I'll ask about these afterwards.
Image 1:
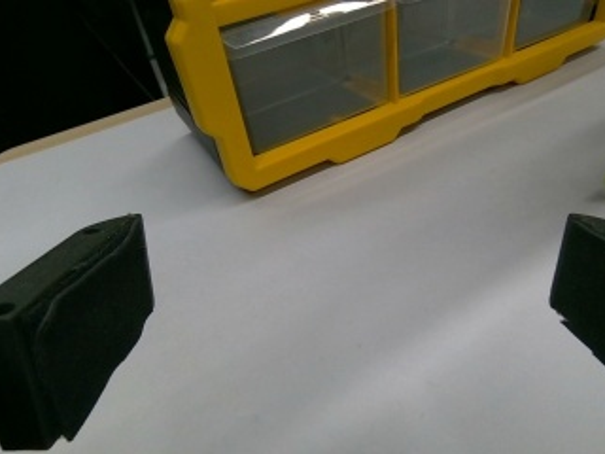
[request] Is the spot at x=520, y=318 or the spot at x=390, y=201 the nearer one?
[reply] spot at x=520, y=318
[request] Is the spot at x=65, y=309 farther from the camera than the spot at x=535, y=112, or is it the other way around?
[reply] spot at x=535, y=112
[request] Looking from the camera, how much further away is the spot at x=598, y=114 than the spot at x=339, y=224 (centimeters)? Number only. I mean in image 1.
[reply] 5.0
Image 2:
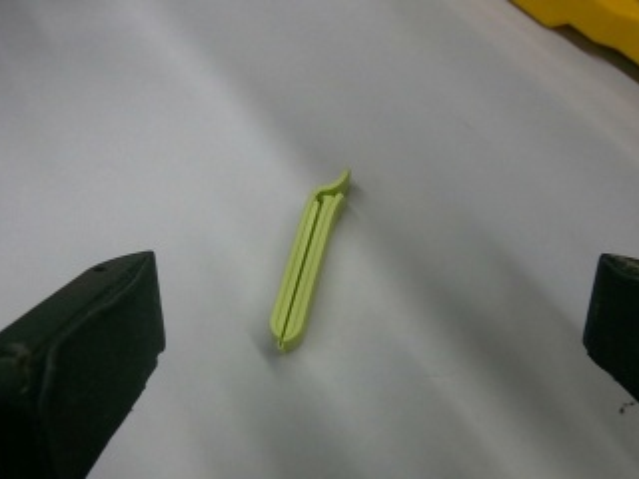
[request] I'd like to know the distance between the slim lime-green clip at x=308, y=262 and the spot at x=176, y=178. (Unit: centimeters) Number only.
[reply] 6.7
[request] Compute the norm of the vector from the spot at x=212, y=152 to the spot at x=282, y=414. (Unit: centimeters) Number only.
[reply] 10.3
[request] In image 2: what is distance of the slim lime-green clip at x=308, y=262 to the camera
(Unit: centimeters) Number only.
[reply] 14.0
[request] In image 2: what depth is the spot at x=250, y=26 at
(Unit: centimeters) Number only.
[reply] 20.9
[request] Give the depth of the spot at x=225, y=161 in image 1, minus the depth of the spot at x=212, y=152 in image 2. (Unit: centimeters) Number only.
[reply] 8.6
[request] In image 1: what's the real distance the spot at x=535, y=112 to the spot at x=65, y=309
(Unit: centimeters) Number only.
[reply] 35.3
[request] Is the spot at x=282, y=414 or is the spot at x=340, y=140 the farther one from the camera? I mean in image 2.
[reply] spot at x=340, y=140
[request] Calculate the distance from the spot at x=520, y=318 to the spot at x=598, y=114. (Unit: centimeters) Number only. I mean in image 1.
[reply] 21.8
